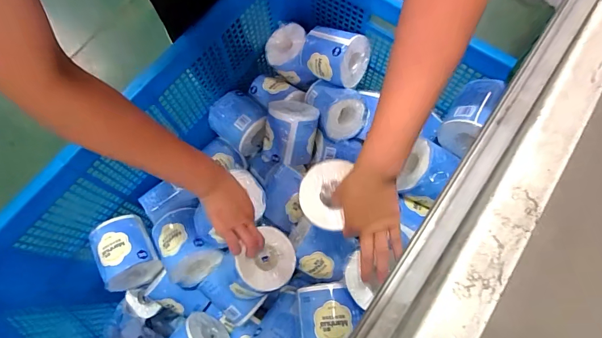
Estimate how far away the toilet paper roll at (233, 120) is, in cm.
80.5
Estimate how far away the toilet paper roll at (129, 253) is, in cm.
68.9
